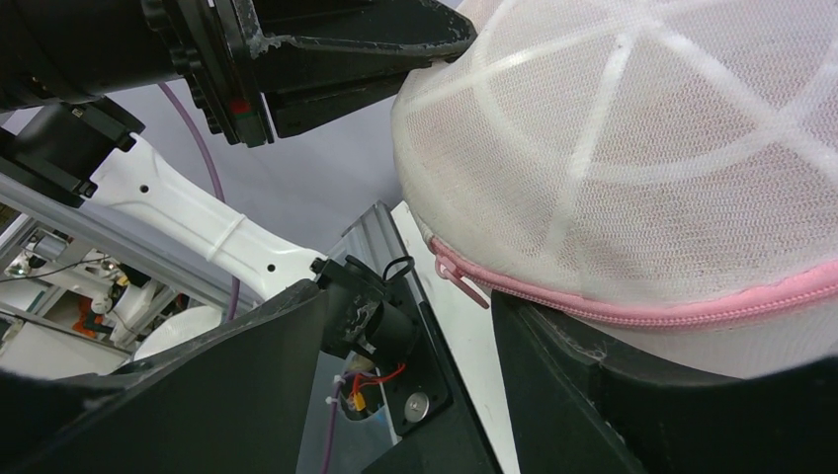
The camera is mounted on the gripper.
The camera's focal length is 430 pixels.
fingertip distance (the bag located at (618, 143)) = 8.1cm.
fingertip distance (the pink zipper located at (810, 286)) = 10.4cm.
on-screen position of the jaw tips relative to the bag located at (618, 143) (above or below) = Below.
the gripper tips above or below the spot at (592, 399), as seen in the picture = Above.
